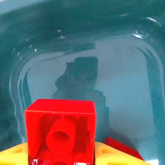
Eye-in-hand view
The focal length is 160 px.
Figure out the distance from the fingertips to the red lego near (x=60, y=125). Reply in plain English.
My estimate: 3.0 centimeters.
